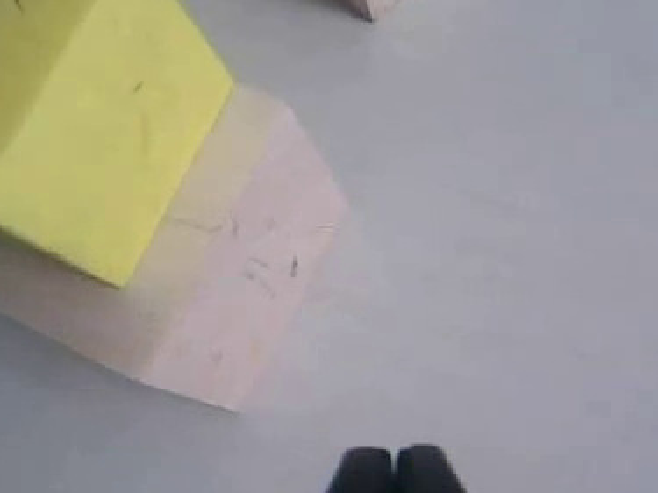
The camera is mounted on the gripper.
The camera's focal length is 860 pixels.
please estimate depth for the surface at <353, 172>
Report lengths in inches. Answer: 11.7 in
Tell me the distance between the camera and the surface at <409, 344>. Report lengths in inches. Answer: 10.8 in
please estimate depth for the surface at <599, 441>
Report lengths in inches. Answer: 9.8 in
